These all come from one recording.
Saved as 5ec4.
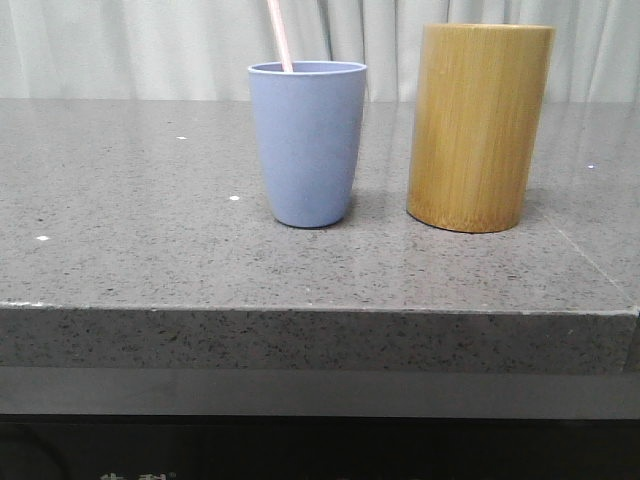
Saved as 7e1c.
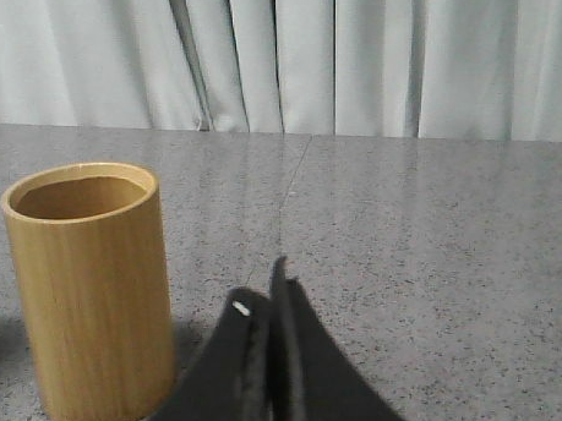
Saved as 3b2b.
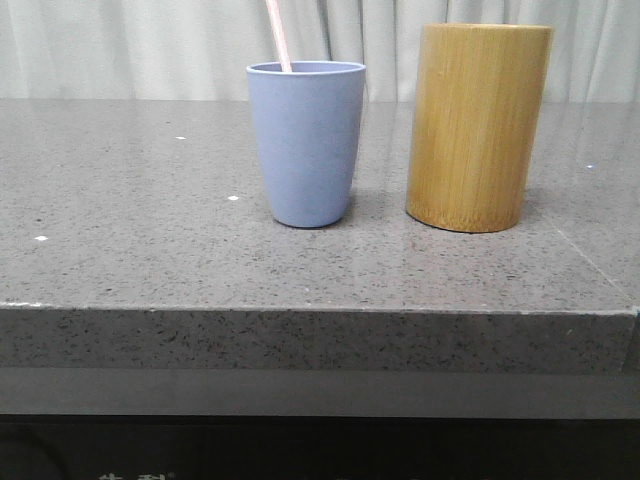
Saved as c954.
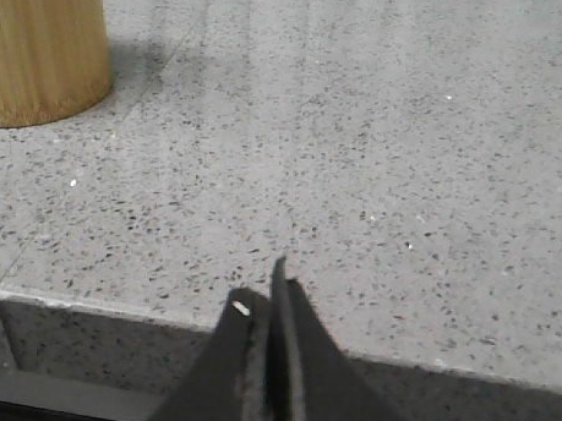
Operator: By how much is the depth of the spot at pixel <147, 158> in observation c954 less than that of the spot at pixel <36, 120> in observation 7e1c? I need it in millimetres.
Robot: 645
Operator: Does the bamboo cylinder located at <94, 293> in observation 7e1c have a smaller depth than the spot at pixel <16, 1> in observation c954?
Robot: nope
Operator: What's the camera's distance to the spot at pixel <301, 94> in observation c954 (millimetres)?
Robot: 298
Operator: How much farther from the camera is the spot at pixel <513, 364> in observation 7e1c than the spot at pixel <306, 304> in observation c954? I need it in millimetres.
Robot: 285
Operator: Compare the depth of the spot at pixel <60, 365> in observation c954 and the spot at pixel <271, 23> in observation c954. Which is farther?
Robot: spot at pixel <271, 23> in observation c954
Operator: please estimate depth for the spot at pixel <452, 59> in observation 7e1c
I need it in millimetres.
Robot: 746
